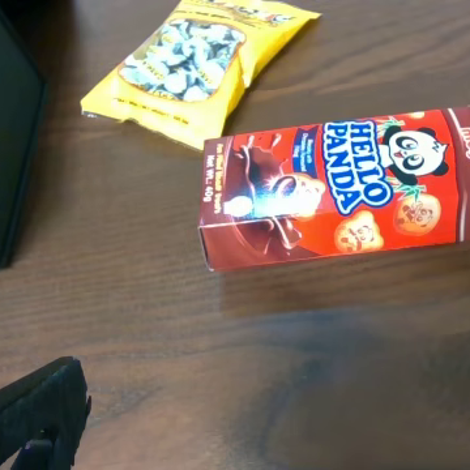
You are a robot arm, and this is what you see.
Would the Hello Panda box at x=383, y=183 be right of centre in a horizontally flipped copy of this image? No
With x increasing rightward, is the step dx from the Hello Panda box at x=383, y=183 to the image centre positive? No
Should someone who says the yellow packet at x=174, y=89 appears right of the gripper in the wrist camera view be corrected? Yes
